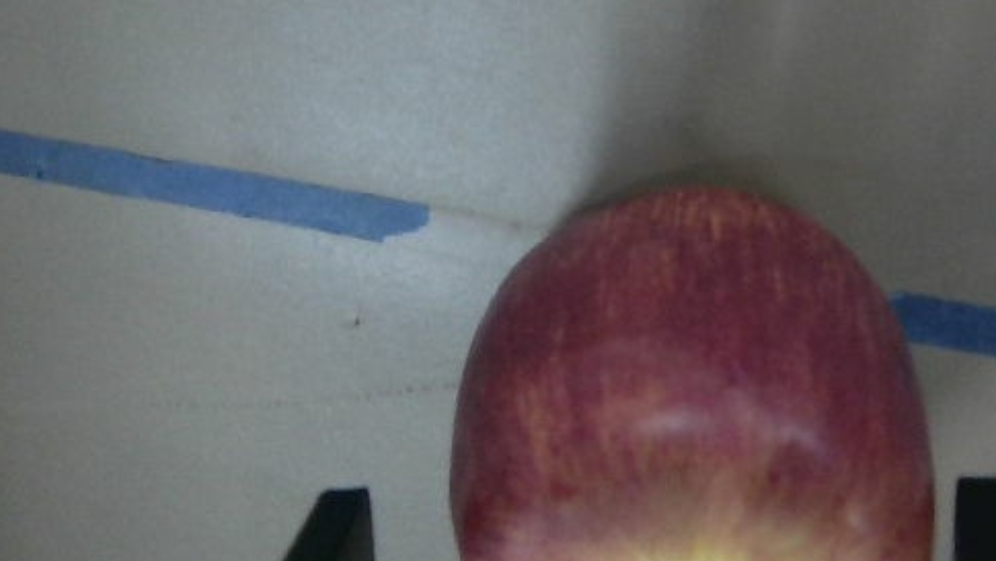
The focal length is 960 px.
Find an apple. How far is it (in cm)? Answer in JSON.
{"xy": [691, 446], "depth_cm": 12.0}
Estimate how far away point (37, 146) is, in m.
0.196
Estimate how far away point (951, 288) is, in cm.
17.2
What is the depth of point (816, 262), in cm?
14.0
